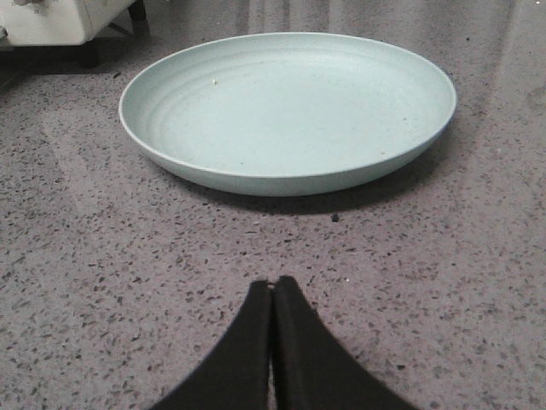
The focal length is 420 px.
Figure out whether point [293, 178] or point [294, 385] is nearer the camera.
point [294, 385]

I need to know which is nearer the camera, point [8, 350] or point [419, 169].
point [8, 350]

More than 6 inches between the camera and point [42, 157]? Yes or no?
yes

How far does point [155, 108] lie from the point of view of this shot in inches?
11.1

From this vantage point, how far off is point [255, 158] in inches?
9.6

